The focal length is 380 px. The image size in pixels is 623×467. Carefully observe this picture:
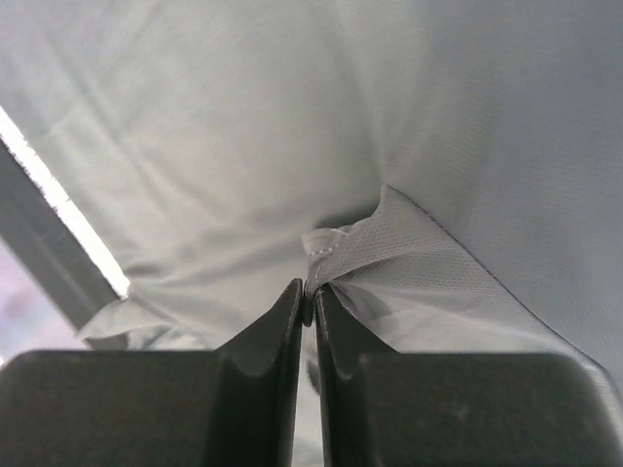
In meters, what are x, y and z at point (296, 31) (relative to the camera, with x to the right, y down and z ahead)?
(-0.006, -0.078, 0.143)

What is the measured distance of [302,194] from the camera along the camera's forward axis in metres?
0.179

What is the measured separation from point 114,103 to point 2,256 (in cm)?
29.9

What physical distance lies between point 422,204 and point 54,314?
41.8cm

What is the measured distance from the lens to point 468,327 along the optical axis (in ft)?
0.565

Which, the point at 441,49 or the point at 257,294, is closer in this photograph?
the point at 441,49

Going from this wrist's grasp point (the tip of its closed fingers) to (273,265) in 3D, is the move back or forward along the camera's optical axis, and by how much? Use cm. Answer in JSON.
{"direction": "forward", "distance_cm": 6.3}

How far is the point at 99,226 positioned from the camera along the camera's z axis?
0.275 meters

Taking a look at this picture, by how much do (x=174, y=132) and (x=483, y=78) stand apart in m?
0.146

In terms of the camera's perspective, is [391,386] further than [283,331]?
No

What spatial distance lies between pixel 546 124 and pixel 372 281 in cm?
9.2

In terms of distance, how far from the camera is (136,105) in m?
0.199

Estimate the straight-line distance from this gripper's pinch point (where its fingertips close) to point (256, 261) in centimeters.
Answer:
7.4

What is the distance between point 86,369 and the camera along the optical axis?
0.033 metres

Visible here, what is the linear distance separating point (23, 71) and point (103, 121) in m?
0.065

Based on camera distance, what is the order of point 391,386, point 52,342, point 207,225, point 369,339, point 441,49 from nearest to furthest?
1. point 391,386
2. point 369,339
3. point 441,49
4. point 207,225
5. point 52,342

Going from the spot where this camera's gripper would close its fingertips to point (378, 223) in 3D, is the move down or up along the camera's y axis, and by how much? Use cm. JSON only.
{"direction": "up", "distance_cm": 2.5}

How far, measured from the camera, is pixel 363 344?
8.4cm

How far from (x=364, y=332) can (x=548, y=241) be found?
90 millimetres

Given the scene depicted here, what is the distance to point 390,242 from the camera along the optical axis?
16.1cm

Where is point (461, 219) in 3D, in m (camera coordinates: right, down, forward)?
(0.059, -0.007, 0.149)

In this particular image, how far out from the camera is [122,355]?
0.034 meters

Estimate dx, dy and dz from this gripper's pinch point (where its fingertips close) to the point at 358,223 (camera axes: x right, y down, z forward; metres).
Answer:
(0.022, -0.025, 0.019)

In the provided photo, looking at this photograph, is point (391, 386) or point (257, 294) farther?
point (257, 294)

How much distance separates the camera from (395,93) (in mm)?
138

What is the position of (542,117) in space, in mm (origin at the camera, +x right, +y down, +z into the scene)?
(74, -38, 121)

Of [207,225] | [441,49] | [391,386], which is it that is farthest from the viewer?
[207,225]
